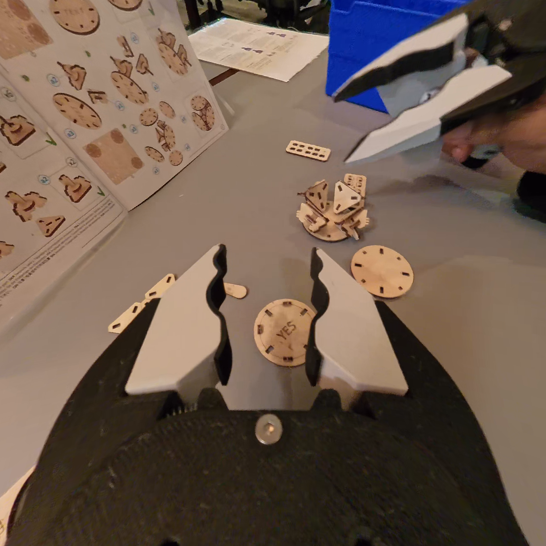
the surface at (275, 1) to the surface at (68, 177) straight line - 217.3 cm
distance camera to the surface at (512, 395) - 15.8 cm
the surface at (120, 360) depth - 6.9 cm
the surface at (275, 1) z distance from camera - 151.7 cm
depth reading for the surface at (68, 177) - 19.5 cm
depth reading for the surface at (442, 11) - 35.8 cm
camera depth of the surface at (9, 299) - 17.6 cm
